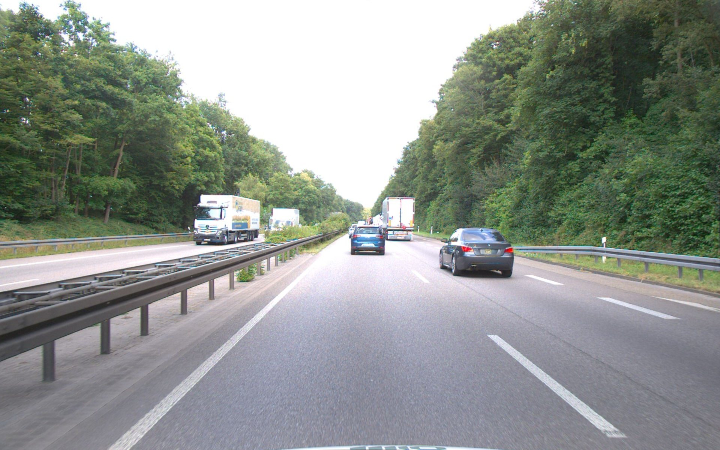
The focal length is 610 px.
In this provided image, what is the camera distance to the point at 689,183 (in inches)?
845

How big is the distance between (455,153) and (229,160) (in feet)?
97.2

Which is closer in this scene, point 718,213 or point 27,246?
point 718,213

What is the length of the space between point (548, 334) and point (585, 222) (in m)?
23.2

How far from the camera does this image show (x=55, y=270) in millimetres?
22677

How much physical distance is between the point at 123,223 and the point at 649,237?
4236 cm

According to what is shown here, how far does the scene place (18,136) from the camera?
35.1 metres

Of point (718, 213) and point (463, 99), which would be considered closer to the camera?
point (718, 213)

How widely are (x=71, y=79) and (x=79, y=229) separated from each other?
1076 cm

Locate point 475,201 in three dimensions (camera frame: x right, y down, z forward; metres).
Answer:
(10.11, -1.75, 55.83)

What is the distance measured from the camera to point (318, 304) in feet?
38.1

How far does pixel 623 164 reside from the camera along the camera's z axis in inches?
1096

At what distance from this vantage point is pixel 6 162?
114ft

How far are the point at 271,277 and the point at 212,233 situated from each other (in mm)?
33434

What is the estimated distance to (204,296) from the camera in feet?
44.7

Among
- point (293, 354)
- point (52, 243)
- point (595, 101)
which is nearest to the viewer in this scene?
point (293, 354)

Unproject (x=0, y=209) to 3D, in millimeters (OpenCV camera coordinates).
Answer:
(-20830, -676, 34566)

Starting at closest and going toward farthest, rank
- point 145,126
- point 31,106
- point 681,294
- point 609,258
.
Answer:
point 681,294, point 609,258, point 31,106, point 145,126

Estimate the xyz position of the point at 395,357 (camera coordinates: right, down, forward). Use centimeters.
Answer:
(35, 151, 705)

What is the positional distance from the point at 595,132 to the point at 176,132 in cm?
3891

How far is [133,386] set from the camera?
5.74 m

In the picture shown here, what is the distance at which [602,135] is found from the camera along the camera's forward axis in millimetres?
31693
